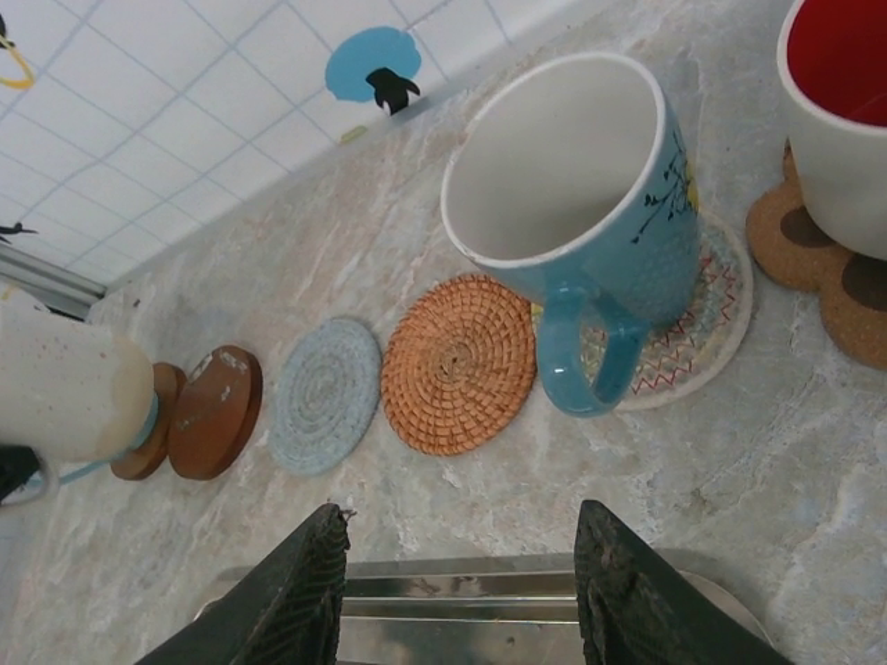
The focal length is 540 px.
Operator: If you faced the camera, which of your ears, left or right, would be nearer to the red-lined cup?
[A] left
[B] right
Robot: [A]
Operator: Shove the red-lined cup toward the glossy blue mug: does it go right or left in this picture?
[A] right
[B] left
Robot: [B]
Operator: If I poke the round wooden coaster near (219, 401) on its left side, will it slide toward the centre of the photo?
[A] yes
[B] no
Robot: [A]
